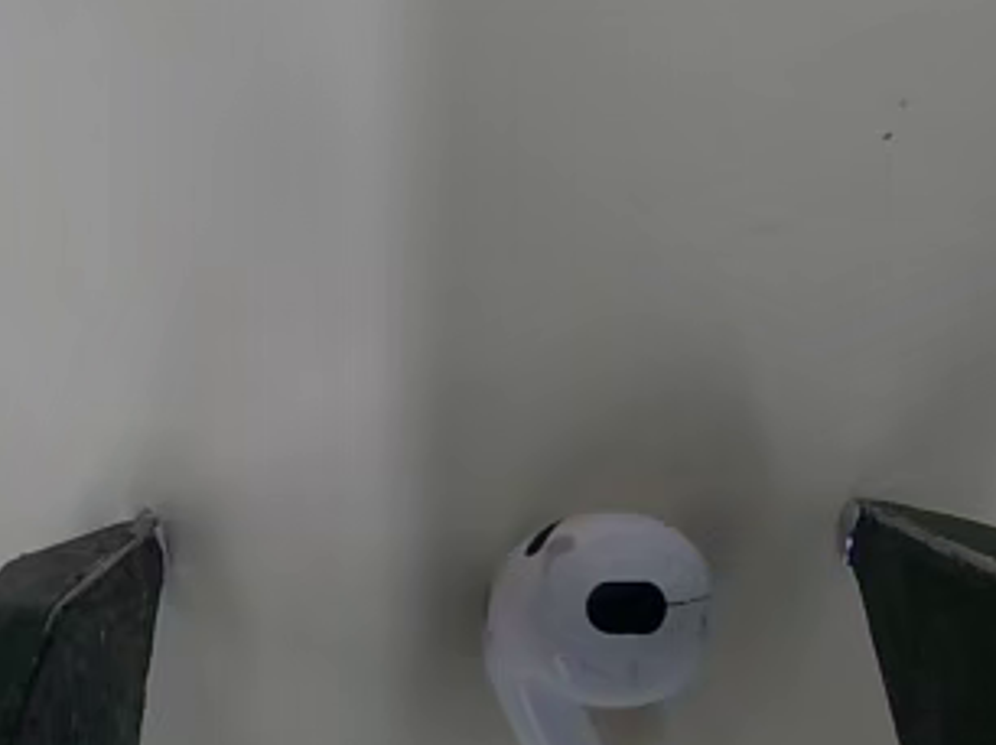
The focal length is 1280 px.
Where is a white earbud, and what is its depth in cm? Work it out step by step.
Pixel: (594, 626)
Endpoints: (489, 613), (659, 702)
Apparent span = sqrt((659 - 489)^2 + (702 - 613)^2) = 192 px
Actual span ≈ 1.5 cm
Distance from the camera = focal length * actual span / apparent span = 1280 * 1.5 / 192 = 10.0 cm
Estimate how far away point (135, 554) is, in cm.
9.6
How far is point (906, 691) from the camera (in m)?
0.091
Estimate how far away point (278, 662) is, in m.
0.106
